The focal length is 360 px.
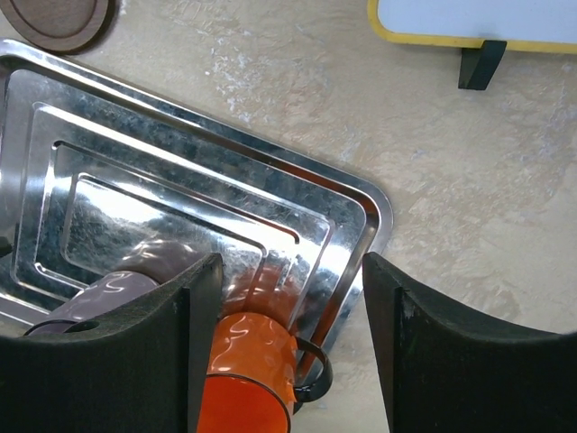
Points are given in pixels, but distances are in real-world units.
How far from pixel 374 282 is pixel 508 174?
8.11 inches

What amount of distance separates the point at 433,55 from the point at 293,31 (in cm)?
10.1

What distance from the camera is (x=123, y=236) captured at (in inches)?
12.36

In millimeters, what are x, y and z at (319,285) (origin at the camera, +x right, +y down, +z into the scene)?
(22, 57, 313)

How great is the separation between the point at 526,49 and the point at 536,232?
141mm

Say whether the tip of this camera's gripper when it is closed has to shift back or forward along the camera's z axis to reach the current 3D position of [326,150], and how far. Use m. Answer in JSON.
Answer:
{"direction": "forward", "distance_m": 0.127}

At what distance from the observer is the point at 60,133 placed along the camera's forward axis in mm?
290

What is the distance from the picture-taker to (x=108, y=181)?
299 millimetres

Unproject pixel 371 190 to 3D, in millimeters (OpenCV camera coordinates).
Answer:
(60, -23, 273)

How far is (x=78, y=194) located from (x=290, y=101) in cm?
20.0

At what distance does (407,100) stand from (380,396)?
10.78 inches

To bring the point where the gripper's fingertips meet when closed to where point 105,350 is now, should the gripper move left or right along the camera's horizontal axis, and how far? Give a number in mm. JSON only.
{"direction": "left", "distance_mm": 30}

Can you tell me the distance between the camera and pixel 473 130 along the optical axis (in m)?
0.262

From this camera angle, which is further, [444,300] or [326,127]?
[326,127]

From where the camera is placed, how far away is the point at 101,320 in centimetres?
8.0

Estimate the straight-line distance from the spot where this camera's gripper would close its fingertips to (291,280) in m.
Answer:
0.168

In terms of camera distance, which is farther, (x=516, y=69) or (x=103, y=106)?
(x=103, y=106)

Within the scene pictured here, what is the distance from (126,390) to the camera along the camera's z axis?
0.215 feet

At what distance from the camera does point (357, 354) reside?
13.06 inches

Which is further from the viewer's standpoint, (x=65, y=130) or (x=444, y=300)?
(x=65, y=130)

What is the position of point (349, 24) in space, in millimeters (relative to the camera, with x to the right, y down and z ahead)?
(39, -139, 248)

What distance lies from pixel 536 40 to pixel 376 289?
0.202m

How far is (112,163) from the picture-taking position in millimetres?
294

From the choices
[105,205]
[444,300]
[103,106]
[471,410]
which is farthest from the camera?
[105,205]

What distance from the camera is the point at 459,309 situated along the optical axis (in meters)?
0.086

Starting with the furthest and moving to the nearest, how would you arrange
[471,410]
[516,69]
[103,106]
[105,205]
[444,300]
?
[105,205] → [103,106] → [516,69] → [444,300] → [471,410]

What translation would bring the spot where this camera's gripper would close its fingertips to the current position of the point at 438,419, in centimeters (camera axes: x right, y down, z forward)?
(3.3, 2.7, -7.3)
